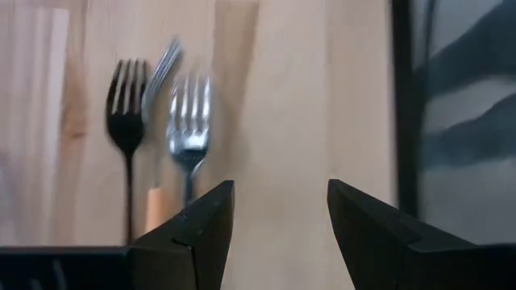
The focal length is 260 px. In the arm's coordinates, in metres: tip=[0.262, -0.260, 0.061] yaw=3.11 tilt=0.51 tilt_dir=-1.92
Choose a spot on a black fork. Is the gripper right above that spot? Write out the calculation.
Black fork: pixel (126, 121)
Where the gripper would land: (256, 188)
Error right in the image ~ -0.083 m
Error up in the image ~ 0.042 m
Image right, in the arm's axes = (cos(yaw), sin(yaw)) = (cos(3.11), sin(3.11)) = (-1.000, 0.032)
Image up, in the arm's axes = (-sin(yaw), cos(yaw)) = (-0.032, -1.000)
Move = error right * image right + error up * image up = -0.083 * (-1.000, 0.032) + 0.042 * (-0.032, -1.000) = (0.082, -0.045) m
Target = tip + move = (0.262, -0.260) + (0.082, -0.045) = (0.344, -0.305) m
Length of the move = sqrt(0.082**2 + (-0.045)**2) = 0.094 m
Lined up (within 0.02 m)? 0.094 >= 0.02, so no
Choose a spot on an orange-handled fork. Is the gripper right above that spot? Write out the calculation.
Orange-handled fork: pixel (155, 211)
Where the gripper would land: (256, 188)
Error right in the image ~ -0.064 m
Error up in the image ~ -0.012 m
Image right, in the arm's axes = (cos(yaw), sin(yaw)) = (cos(3.11), sin(3.11)) = (-1.000, 0.032)
Image up, in the arm's axes = (-sin(yaw), cos(yaw)) = (-0.032, -1.000)
Move = error right * image right + error up * image up = -0.064 * (-1.000, 0.032) + (-0.012) * (-0.032, -1.000) = (0.064, 0.010) m
Target = tip + move = (0.262, -0.260) + (0.064, 0.010) = (0.326, -0.250) m
Length of the move = sqrt(0.064**2 + 0.010**2) = 0.065 m
Lined up (within 0.02 m)? 0.065 >= 0.02, so no
